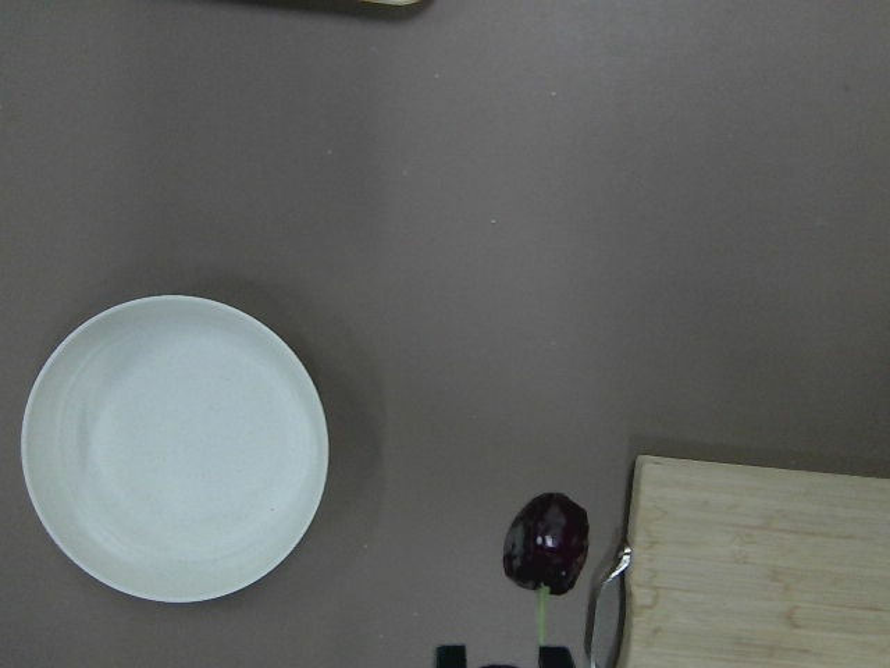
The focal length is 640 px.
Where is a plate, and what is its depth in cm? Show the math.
Location: (174, 432)
Edge pixels: (175, 295), (175, 601)
Span in pixels = 601 - 295 = 306 px
True span ≈ 20.2 cm
Depth = focal length * true span / span in pixels = 640 * 20.2 / 306 = 42.2 cm
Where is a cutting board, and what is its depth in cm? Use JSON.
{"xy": [761, 564], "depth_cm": 43.2}
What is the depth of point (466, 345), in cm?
44.1
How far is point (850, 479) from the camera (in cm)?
43.3
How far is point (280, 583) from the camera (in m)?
0.445
